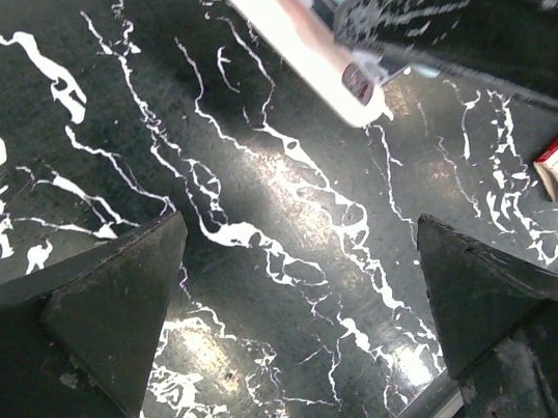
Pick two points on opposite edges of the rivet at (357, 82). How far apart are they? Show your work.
True size: about 1.4 cm
Edge pixels: (345, 69), (370, 96)
Apparent size = sqrt((370 - 345)^2 + (96 - 69)^2) = 37 px
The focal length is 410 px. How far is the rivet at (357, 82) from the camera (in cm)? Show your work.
Distance = focal length * true size / apparent size = 410 * 1.4 / 37 = 15.5 cm
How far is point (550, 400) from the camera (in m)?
0.071
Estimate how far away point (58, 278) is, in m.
0.085
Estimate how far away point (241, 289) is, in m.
0.244
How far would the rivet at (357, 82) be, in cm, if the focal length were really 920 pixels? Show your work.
Distance = focal length * true size / apparent size = 920 * 1.4 / 37 = 34.8 cm
